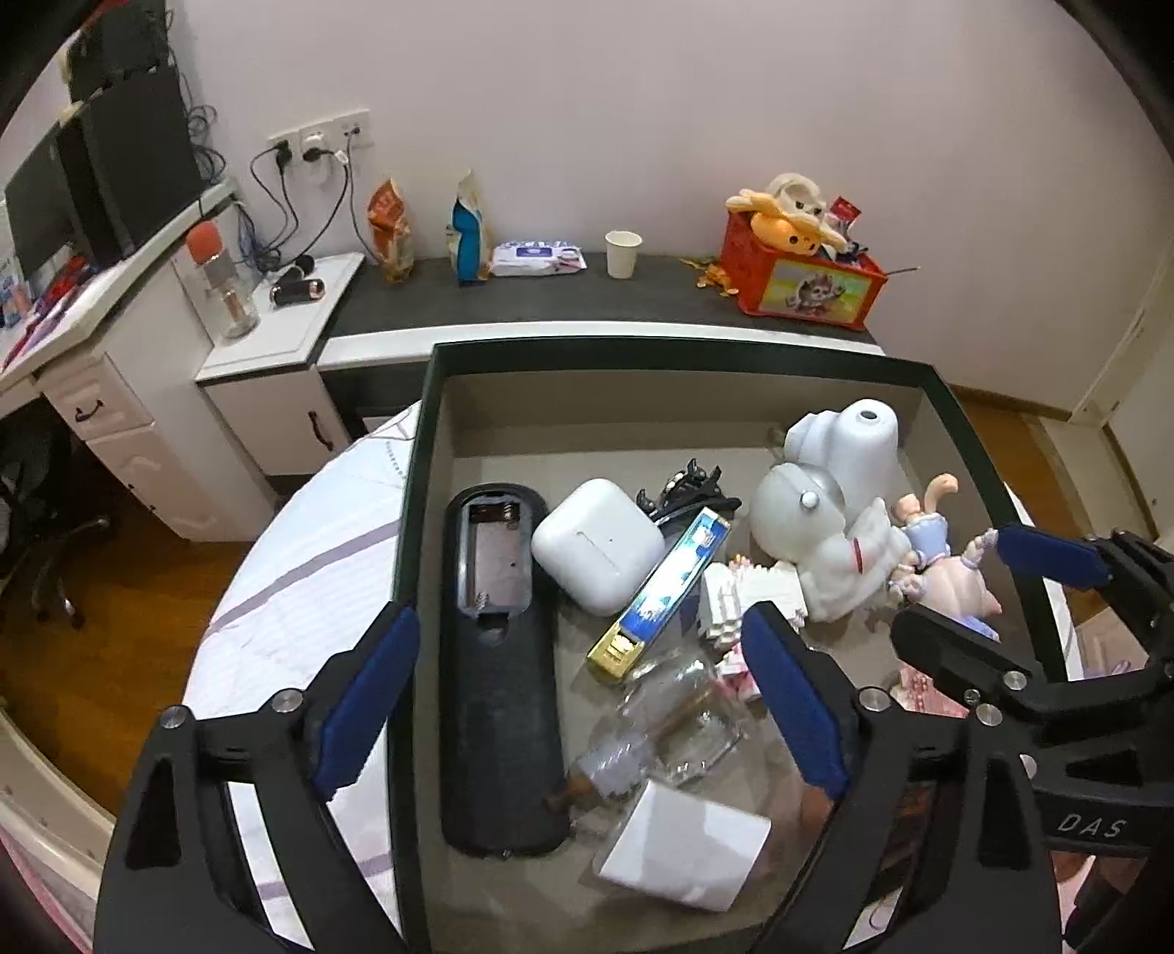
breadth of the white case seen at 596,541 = 4.1 cm
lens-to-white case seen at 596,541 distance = 15.6 cm
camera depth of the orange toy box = 77.1 cm
